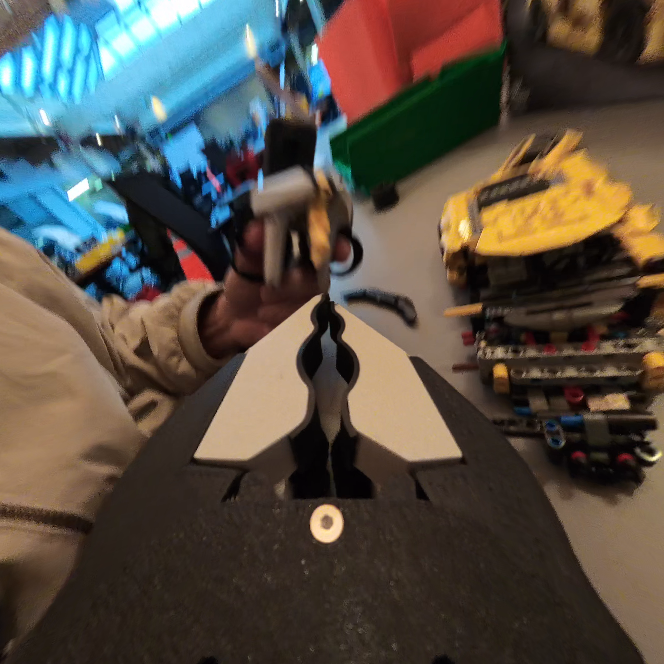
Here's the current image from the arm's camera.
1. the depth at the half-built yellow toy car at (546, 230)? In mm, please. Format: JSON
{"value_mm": 164}
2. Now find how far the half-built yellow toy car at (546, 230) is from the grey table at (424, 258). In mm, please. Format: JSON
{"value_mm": 163}
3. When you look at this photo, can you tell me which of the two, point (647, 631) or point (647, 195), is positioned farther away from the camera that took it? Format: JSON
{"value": "point (647, 195)"}
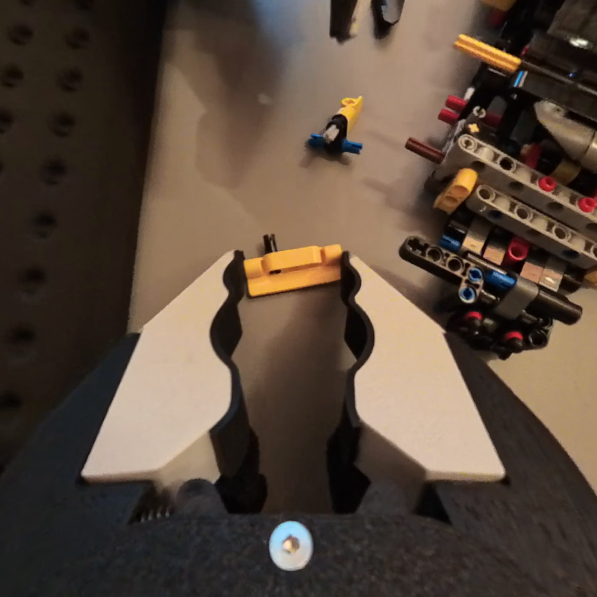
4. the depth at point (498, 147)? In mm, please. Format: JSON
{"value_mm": 135}
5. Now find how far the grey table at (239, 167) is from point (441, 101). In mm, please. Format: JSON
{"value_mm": 104}
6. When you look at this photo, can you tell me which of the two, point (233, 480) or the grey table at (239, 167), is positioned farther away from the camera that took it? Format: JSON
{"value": "grey table at (239, 167)"}
